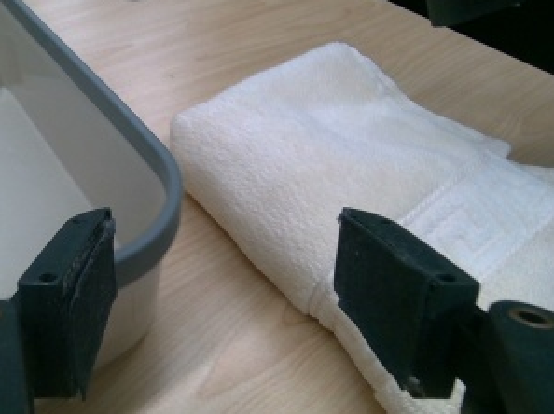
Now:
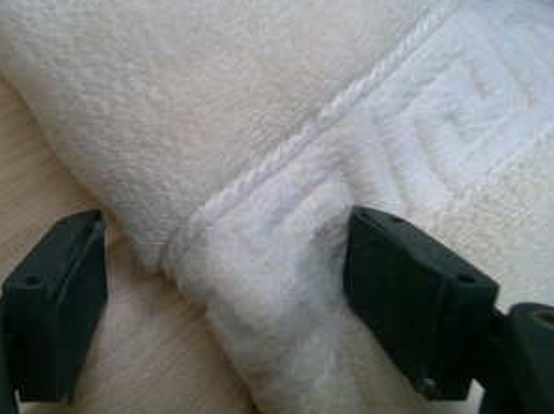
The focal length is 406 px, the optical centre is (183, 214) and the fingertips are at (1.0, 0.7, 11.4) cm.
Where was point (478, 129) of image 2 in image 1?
[478, 244]
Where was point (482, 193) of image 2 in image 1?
[488, 277]
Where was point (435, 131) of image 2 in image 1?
[452, 244]
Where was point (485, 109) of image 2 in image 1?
[481, 234]
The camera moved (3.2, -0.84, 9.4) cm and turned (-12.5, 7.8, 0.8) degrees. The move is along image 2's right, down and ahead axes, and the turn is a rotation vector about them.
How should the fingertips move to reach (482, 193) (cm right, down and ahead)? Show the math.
In image 1: (488, 277)
Lens distortion: small
Corrected for the turn = (488, 277) rotated by (12.5, -7.8, -0.8) degrees = (407, 183)
Disparity in x = 407 − 482 = -75 px
Pixels from centre = 407 − 183 = 224 px
Depth = (focal length × move right − pixels from centre × move ahead) ÷ disparity = (406 × 3.2 − 224 × 9.4) ÷ (-75) = (1299.2 − 2105.6) ÷ (-75) = -806.4 ÷ (-75) = 10.8 cm
Right of the camera = (x − centre x) × depth ÷ focal length = (482 − 183) × 10.8 ÷ 406 = 8.0 cm
Down from the camera = (y − centre y) × depth ÷ focal length = (193 − 214) × 10.8 ÷ 406 = -0.6 cm
From the fingertips = (right, down, depth) − fingertips = (8.0, -0.6, 10.8) − (1.0, 0.7, 11.4) = (7.0, -1.3, -0.6) cm
If I closed now, would that point be between the fingertips? no
